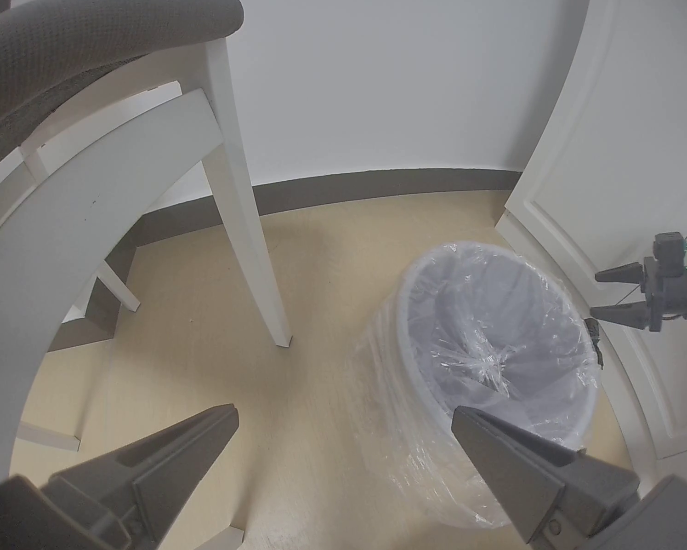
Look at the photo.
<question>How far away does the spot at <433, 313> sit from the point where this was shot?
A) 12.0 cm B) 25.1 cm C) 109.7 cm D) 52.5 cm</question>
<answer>B</answer>
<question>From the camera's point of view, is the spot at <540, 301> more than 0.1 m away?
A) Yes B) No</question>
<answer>A</answer>
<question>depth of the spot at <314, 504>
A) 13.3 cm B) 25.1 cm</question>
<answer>B</answer>
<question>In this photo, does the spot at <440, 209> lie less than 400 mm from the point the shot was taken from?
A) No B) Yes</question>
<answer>A</answer>
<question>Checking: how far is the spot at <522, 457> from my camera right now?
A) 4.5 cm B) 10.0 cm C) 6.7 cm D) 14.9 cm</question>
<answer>A</answer>
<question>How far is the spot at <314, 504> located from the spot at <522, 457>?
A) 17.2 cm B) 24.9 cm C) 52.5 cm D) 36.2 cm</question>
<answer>D</answer>
